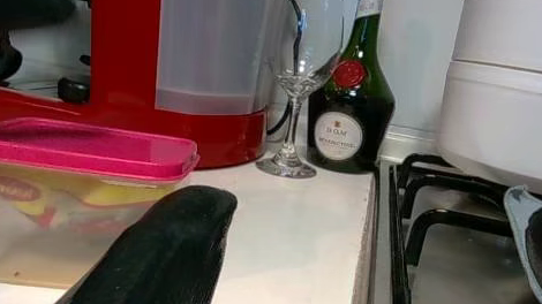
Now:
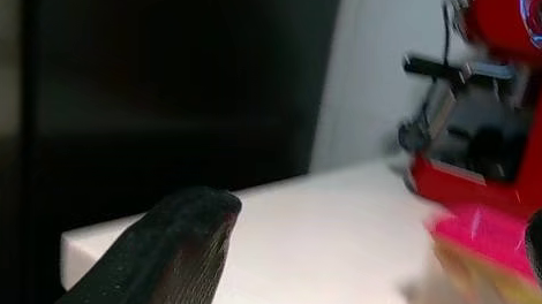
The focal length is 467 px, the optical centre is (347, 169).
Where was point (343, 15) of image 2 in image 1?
out of view
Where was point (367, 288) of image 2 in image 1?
out of view
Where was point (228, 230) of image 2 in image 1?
on the gripper
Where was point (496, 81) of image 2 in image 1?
out of view
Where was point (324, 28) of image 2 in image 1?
out of view
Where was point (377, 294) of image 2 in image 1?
out of view
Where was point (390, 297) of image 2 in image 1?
out of view
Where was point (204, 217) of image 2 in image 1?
on the gripper
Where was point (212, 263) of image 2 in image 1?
on the gripper
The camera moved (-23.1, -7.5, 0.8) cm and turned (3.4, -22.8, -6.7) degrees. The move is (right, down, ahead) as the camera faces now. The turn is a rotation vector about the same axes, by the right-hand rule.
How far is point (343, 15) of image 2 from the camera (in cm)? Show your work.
Match in image 1: out of view, so can't triangulate
Depth ~ 80.1 cm
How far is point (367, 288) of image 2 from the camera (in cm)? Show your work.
Match in image 1: out of view, so can't triangulate
Depth ~ 31.7 cm
